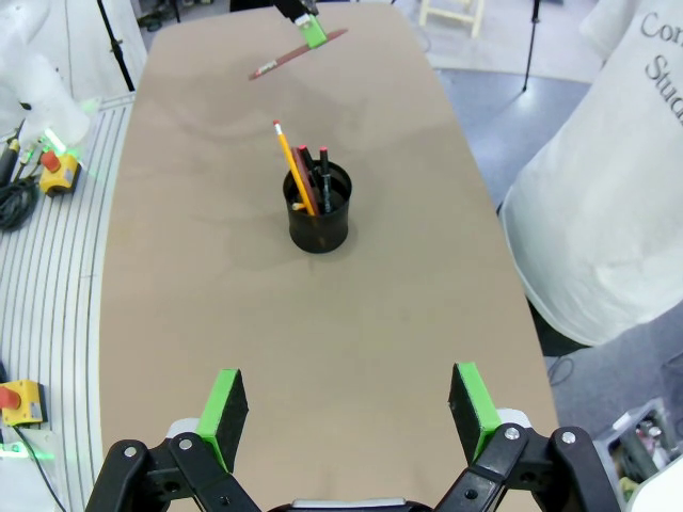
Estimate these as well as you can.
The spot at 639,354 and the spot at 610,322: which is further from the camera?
the spot at 639,354
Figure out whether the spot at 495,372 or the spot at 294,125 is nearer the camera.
the spot at 495,372
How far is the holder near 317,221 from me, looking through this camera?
45.5 cm
